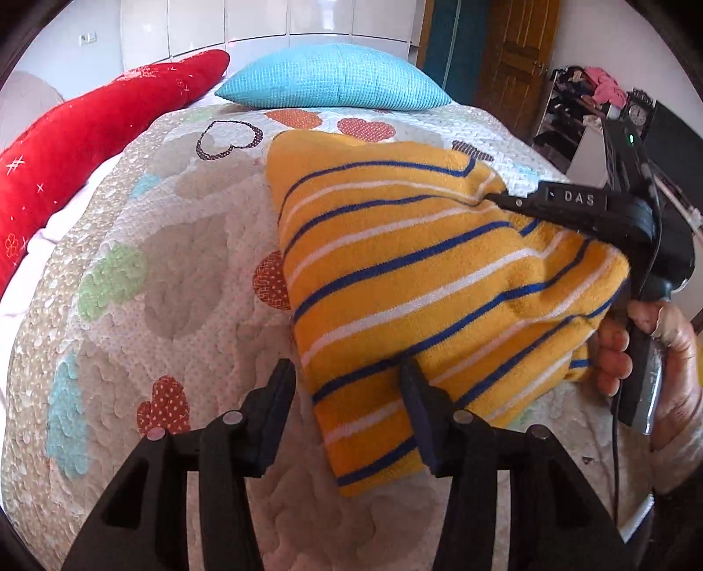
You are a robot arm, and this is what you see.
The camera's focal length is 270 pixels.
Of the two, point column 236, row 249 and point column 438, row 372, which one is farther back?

Point column 236, row 249.

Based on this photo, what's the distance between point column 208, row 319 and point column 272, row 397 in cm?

About 9.7 cm.

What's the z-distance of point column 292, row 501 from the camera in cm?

About 10.0 cm.

